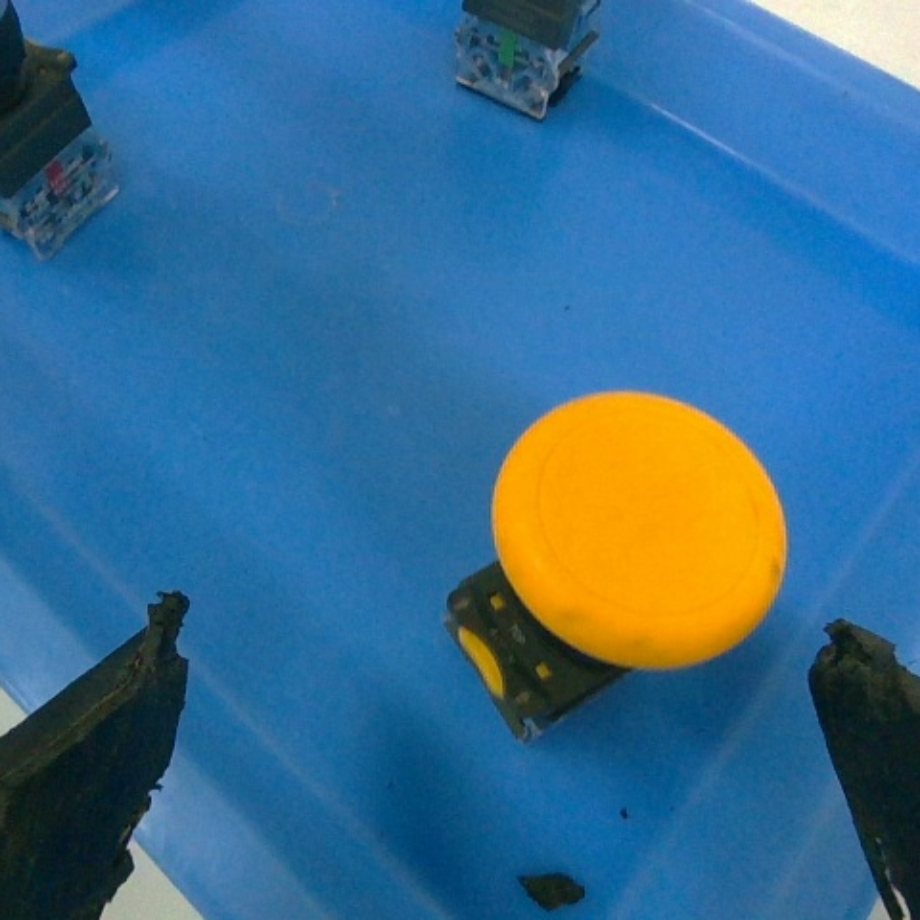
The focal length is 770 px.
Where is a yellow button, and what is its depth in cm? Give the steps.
Pixel: (639, 528)
Opposite edges: (493, 530), (784, 530)
Span in pixels = 784 - 493 = 291 px
Real span ≈ 3.7 cm
Distance from the camera = focal length * real span / span in pixels = 770 * 3.7 / 291 = 9.8 cm
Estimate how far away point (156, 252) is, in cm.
20.6
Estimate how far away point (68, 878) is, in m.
0.076
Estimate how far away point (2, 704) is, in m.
0.153
